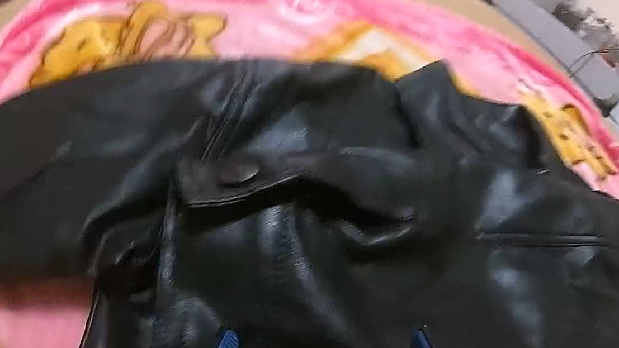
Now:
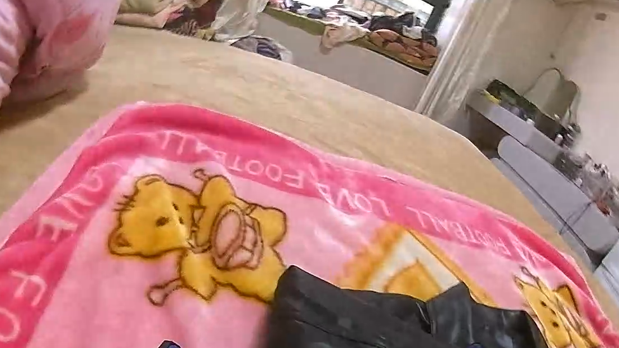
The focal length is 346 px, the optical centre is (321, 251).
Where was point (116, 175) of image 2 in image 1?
[45, 29]
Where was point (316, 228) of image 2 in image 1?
[262, 25]
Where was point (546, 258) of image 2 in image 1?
[548, 78]
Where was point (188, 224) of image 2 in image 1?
[114, 43]
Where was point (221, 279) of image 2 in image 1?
hidden
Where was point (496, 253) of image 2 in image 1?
[487, 62]
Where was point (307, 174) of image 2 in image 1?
out of view
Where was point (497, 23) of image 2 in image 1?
out of view
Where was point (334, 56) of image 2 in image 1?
out of view
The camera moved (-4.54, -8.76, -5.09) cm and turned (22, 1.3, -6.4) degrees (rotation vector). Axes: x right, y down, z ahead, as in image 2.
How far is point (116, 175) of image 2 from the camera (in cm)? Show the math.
Same point in image 1: (45, 29)
Lens distortion: too large to triangulate
Estimated depth ≈ 35.4 cm
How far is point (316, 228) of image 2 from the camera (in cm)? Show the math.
Same point in image 1: (262, 25)
Lens distortion: too large to triangulate
Estimated depth ≈ 42.5 cm
